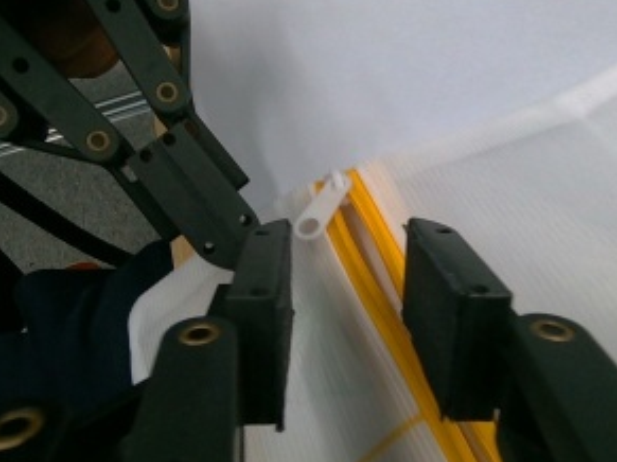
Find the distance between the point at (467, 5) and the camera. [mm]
176 millimeters
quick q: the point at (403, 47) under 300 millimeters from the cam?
yes
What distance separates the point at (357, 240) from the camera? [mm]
126 millimeters
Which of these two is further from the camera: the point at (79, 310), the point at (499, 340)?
the point at (79, 310)
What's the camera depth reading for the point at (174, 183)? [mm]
112 millimeters
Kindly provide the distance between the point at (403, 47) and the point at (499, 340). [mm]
132 millimeters
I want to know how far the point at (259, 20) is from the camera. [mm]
186 millimeters
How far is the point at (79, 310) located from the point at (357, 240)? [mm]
138 millimeters
